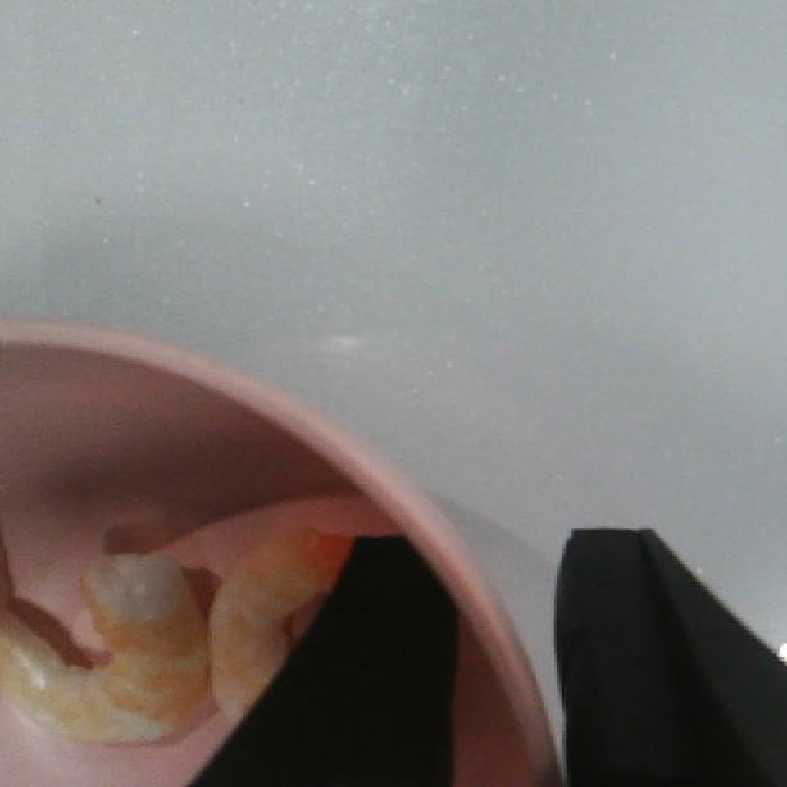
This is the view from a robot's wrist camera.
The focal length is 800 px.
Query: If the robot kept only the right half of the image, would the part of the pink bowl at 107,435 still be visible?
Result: no
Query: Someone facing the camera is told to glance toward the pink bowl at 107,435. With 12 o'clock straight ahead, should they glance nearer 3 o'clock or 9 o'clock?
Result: 3 o'clock
